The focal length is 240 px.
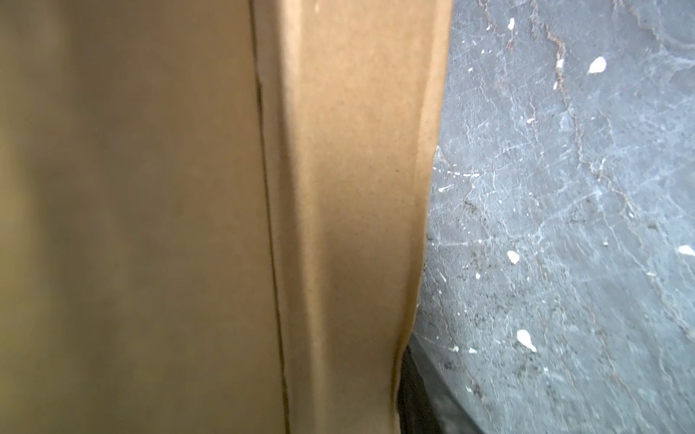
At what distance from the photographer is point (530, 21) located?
0.502ft

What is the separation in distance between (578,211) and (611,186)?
1.9 centimetres

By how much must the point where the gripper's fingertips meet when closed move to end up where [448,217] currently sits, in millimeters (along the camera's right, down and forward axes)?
(81, -42, 99)

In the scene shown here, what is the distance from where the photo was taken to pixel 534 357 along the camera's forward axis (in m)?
0.162

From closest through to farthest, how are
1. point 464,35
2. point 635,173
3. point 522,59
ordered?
1. point 635,173
2. point 522,59
3. point 464,35

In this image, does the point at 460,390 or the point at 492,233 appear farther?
the point at 460,390

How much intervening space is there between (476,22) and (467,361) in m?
0.235

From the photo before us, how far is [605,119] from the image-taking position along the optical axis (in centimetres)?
13.4

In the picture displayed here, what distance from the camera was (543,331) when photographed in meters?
0.158

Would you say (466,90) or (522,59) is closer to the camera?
(522,59)

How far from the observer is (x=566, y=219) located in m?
0.147

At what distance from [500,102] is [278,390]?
195mm

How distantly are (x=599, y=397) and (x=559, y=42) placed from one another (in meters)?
0.197

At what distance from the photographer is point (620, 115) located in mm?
131

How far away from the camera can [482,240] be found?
178mm

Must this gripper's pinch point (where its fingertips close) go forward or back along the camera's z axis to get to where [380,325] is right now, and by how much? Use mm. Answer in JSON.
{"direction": "back", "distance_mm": 23}

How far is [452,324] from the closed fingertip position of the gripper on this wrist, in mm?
138

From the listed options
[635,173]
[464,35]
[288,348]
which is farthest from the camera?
[464,35]

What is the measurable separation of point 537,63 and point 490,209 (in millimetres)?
90

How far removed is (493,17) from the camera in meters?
0.166

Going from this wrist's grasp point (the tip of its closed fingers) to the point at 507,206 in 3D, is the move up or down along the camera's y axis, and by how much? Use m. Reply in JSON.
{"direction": "up", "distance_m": 0.050}

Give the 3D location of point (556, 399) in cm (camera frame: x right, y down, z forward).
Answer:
(13.3, 11.6, 15.6)

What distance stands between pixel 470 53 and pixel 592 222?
12.9 cm

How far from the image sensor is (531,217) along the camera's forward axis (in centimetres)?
15.8

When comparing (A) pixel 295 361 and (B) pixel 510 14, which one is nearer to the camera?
(A) pixel 295 361

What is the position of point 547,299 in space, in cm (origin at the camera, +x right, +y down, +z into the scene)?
(12.8, 5.6, 15.5)

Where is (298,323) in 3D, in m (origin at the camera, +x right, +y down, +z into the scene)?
(-0.016, 0.036, 0.079)
